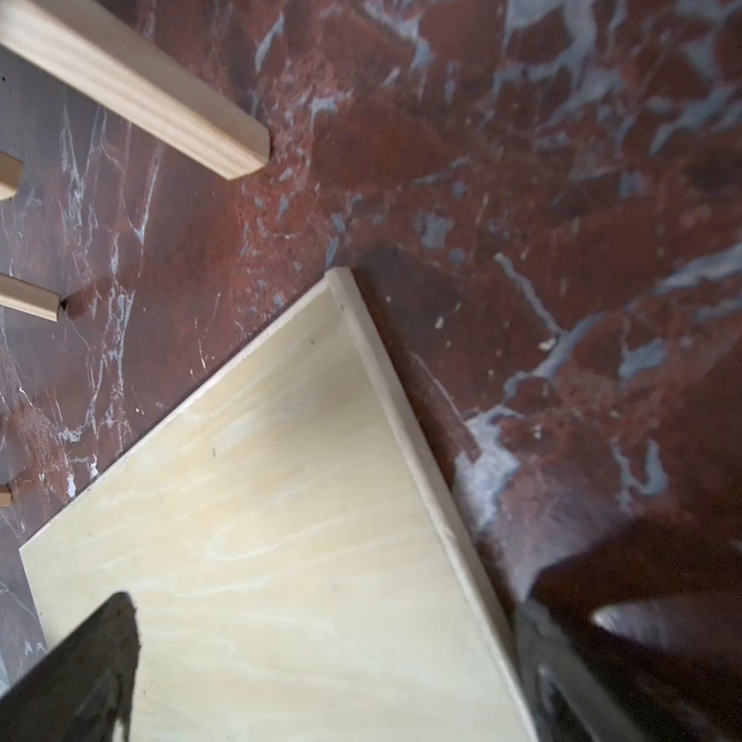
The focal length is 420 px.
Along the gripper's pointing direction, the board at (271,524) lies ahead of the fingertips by 0.041 m.
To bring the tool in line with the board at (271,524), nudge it left.
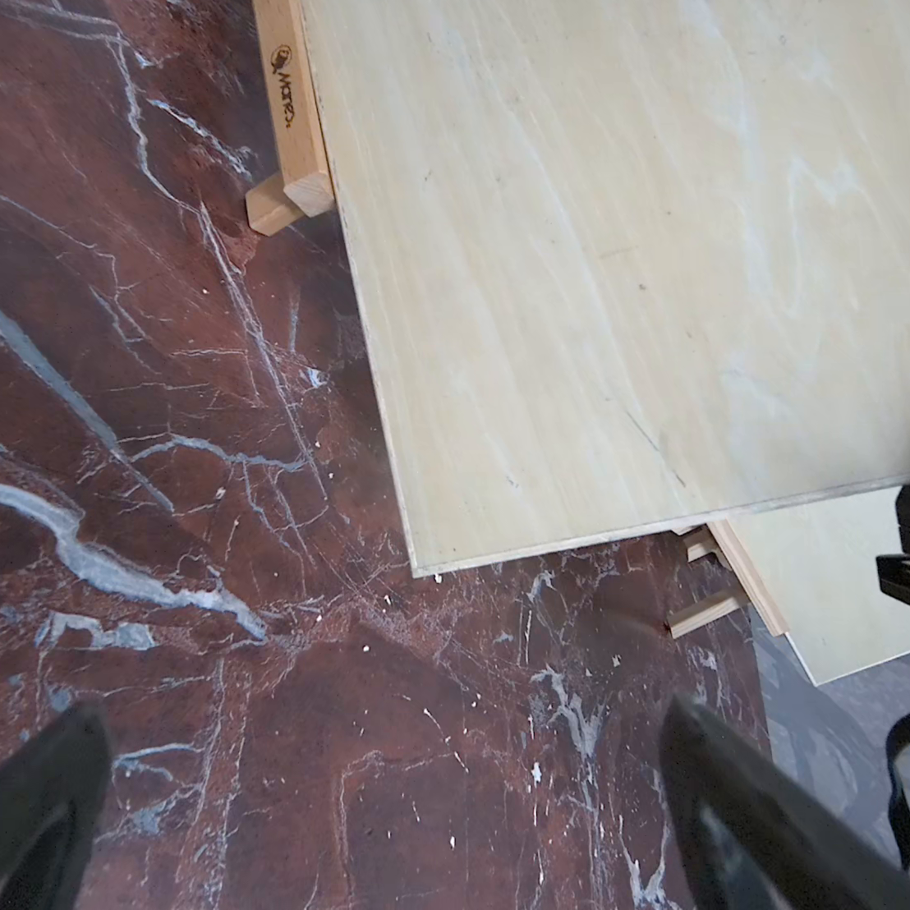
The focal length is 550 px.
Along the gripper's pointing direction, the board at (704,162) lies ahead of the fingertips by 0.149 m.
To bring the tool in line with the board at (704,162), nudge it right.
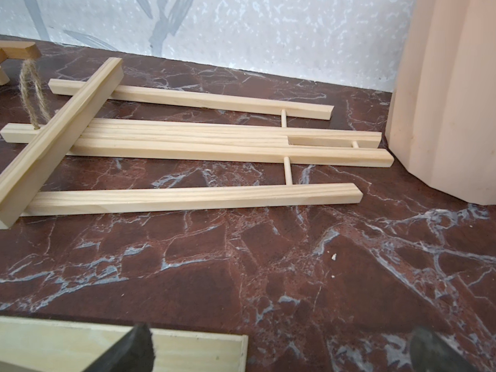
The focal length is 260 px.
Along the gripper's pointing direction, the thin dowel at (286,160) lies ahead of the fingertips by 0.182 m.
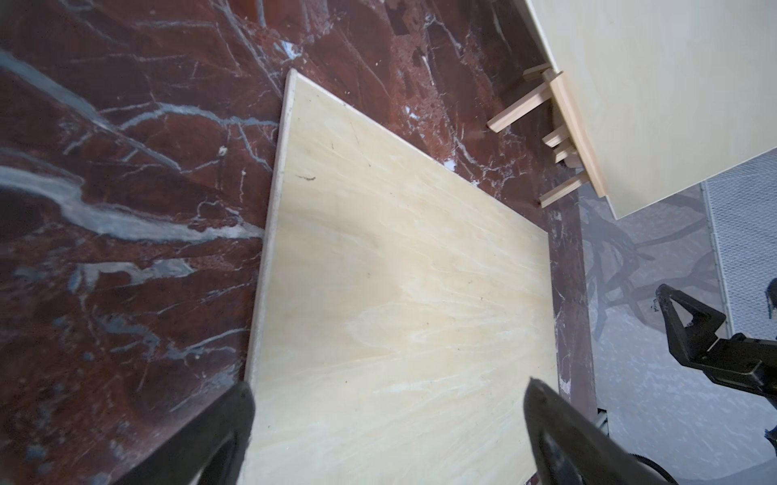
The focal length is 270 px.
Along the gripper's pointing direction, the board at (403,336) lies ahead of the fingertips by 0.086 m.
